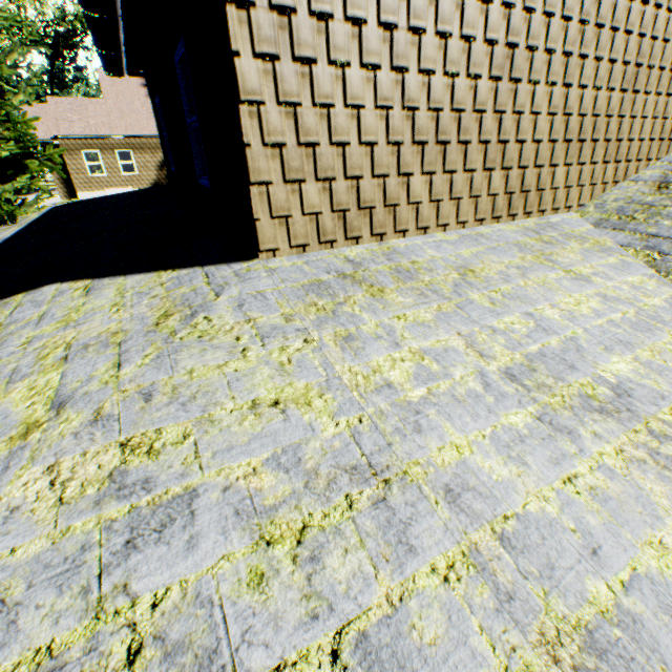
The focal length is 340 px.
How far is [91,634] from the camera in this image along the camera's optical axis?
1.12m

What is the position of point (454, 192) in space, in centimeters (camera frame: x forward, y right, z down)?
(400, 140, -170)

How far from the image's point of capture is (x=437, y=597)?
127cm

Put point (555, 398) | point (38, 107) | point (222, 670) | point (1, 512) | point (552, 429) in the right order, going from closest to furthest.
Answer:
1. point (222, 670)
2. point (1, 512)
3. point (552, 429)
4. point (555, 398)
5. point (38, 107)

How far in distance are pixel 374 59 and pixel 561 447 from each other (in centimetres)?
336

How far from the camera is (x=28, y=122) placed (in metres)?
11.0

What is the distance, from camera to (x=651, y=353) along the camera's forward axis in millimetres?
2559

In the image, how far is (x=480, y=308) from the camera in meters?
2.87

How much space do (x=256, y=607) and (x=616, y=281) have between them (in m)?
4.19

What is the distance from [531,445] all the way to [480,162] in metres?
3.48

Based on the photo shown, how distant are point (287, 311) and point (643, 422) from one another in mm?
2417

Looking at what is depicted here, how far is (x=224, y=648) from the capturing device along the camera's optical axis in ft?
3.67

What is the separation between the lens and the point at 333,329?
2494 mm

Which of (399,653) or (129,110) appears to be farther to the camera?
(129,110)

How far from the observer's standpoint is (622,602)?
130cm

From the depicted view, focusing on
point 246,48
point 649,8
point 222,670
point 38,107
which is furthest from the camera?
point 38,107

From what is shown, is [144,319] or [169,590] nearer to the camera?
[169,590]

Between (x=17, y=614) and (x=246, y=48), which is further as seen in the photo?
(x=246, y=48)

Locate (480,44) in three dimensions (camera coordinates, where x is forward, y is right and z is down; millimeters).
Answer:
(3359, 1443, -2913)

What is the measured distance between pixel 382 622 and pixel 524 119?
504 cm

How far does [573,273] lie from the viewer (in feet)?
11.6

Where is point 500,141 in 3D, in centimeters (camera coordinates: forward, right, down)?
(399, 195, -231)

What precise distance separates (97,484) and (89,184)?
2994 cm
